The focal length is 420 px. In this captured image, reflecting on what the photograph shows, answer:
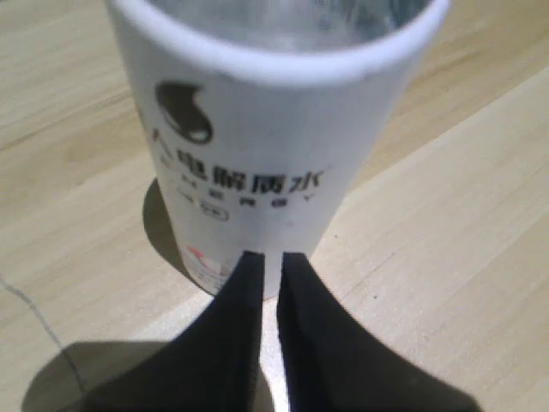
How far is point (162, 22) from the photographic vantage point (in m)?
0.064

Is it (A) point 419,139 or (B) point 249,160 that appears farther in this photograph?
(A) point 419,139

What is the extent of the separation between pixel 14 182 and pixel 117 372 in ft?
0.360

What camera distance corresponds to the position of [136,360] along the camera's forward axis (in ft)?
0.598

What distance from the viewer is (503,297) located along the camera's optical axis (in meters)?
0.211

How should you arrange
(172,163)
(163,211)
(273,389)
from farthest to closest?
(163,211)
(273,389)
(172,163)

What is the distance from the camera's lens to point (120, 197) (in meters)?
0.216

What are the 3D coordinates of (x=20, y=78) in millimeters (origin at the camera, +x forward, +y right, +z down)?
(244, -145, -64)

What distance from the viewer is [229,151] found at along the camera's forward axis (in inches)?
3.18

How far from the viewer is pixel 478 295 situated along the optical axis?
21.1cm

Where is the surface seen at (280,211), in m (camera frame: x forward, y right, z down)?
(0.104, 0.002, 0.005)

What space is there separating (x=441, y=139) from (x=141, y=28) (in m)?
0.223

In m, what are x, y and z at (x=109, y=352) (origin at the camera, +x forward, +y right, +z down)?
(0.183, -0.070, 0.070)

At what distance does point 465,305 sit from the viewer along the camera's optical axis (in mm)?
208

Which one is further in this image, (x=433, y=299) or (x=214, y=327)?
(x=433, y=299)

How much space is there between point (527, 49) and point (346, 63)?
0.295m

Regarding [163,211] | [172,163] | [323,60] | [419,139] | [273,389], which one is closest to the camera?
[323,60]

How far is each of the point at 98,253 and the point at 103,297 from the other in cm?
2.2

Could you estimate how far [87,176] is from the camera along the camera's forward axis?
220 mm

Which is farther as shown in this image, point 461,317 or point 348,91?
point 461,317

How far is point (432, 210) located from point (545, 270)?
0.063m

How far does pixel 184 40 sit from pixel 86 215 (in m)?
0.171

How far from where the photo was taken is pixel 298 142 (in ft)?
0.256
